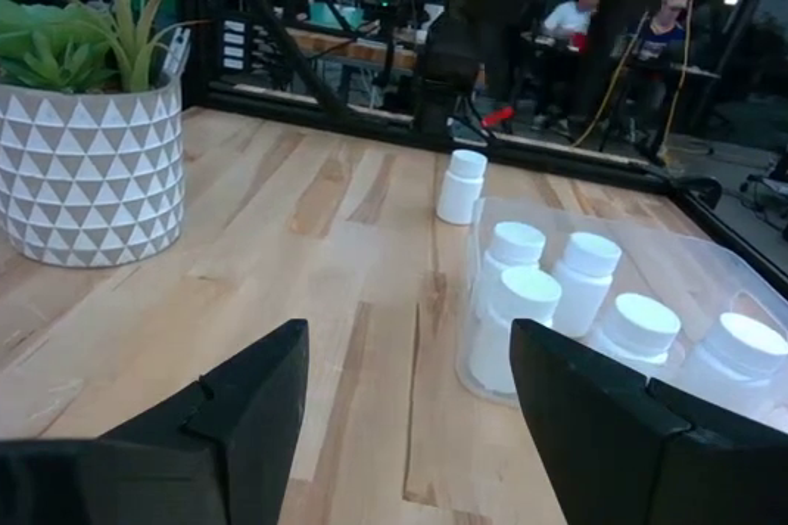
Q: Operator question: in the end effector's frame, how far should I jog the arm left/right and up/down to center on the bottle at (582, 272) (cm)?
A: Right by 12.9 centimeters, then down by 6.5 centimeters.
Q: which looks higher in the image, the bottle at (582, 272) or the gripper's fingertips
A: The bottle at (582, 272).
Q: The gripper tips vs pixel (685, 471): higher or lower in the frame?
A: Higher.
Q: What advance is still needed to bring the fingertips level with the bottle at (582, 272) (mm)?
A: 206 millimeters.
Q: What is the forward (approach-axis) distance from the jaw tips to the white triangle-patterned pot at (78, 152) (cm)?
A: 20.9 centimeters.
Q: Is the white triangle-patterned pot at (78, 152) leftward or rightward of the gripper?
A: Left.
